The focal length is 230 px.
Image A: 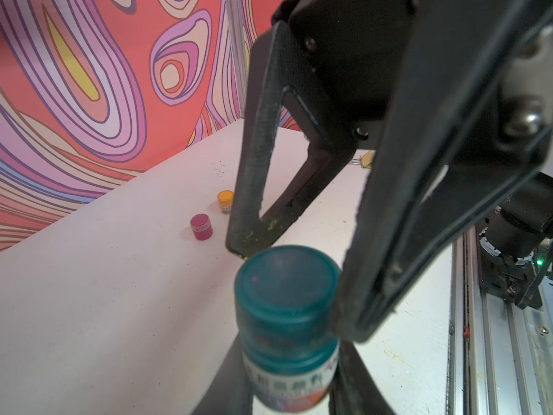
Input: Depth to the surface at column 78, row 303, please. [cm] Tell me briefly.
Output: I'd say 35.9cm.
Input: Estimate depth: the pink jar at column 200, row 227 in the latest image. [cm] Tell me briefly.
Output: I'd estimate 41.6cm.
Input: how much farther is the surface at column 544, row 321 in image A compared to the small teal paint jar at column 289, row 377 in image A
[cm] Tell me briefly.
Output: 22.8cm behind.
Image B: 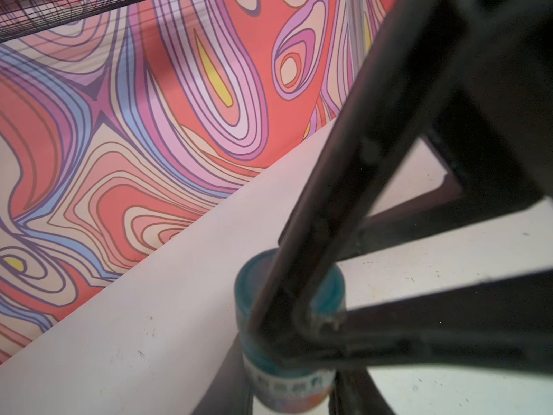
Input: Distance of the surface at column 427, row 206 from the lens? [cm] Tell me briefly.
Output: About 7.8cm from the camera.
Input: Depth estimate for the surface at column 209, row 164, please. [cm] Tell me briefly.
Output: Around 56.5cm.
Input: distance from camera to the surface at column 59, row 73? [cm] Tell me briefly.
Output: Maybe 38.3cm.
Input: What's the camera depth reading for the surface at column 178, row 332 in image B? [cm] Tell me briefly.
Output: 36.8cm from the camera.
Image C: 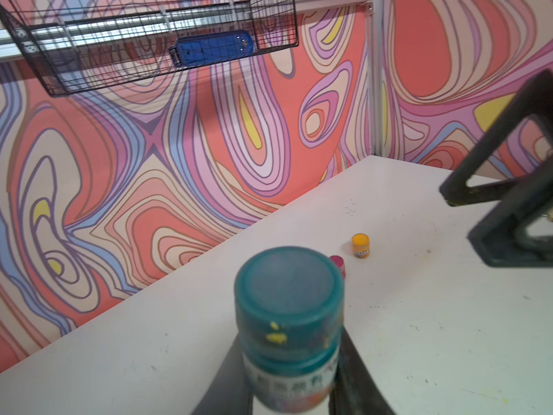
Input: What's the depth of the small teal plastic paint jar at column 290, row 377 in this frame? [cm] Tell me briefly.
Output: I'd say 6.2cm.
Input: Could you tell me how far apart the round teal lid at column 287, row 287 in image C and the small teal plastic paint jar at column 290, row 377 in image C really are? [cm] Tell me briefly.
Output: It's about 2.1cm.
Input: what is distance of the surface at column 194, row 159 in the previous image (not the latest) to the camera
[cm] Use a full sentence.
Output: The camera is 54.2cm from the surface at column 194, row 159 in the previous image (not the latest).
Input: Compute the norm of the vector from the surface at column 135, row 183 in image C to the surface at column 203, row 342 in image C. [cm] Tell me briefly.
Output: Roughly 32.7cm in a straight line.
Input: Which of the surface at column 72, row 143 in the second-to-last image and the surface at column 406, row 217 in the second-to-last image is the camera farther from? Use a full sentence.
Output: The surface at column 72, row 143 in the second-to-last image, it's more distant.
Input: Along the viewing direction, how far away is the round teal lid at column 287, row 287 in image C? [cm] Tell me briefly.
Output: It's 6.8cm away.
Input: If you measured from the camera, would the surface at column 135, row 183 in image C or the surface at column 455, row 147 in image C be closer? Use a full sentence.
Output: The surface at column 135, row 183 in image C is the nearer one.
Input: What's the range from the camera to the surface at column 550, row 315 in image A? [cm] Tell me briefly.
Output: Depth: 29.4cm.
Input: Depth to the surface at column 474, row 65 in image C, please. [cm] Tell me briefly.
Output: Estimated at 53.2cm.
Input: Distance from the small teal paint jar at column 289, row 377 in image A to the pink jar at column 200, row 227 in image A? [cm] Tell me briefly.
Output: Close to 38.0cm.
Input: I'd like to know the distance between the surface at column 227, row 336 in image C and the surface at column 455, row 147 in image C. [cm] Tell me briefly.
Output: Looks like 74.3cm.
